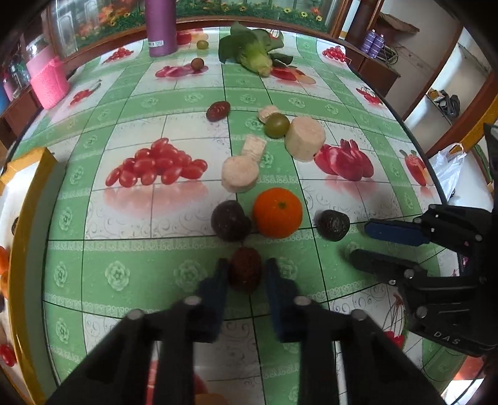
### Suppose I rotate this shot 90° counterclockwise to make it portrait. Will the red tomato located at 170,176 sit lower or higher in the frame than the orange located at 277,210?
Lower.

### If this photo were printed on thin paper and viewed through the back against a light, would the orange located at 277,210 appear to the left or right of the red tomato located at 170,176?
Left.

